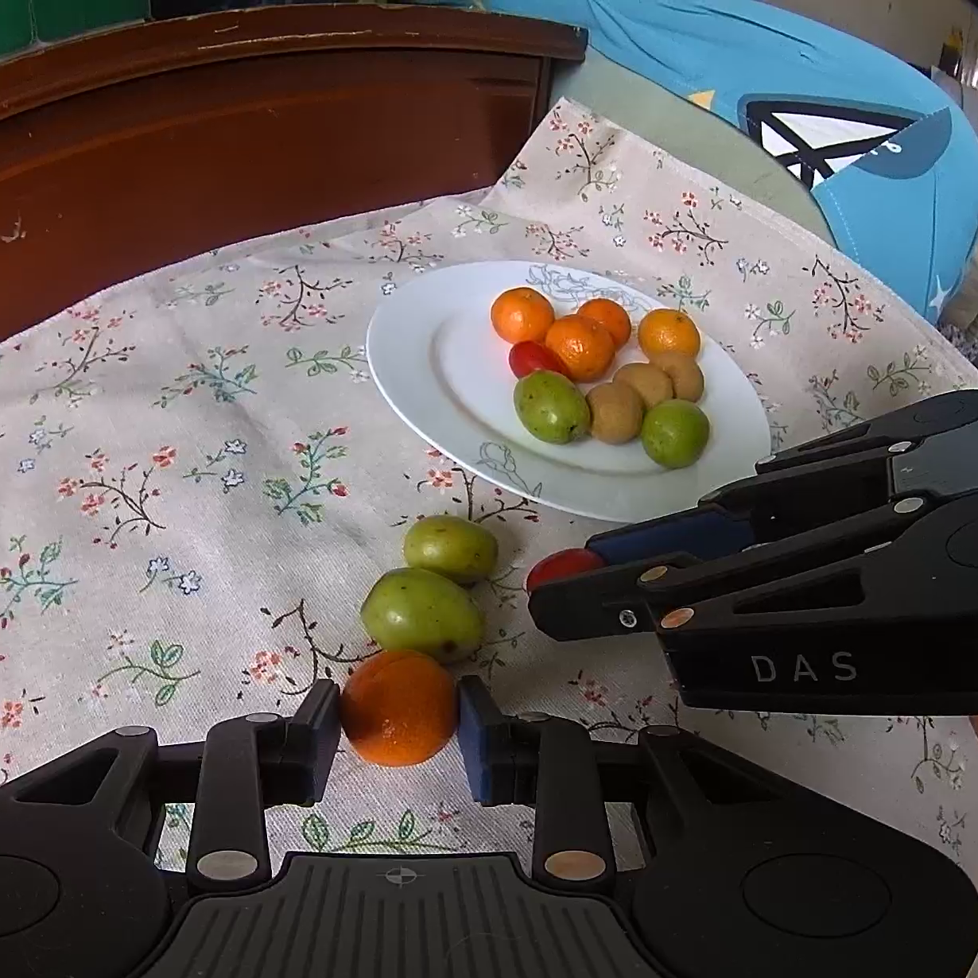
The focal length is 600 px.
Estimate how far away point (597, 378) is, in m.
0.27
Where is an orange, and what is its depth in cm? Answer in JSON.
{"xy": [399, 708], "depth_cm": 14.0}
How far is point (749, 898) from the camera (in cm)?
4.9
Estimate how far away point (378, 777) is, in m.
0.16
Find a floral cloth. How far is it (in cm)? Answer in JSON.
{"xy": [143, 514], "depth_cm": 21.5}
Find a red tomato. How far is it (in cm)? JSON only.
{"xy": [527, 357], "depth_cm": 25.7}
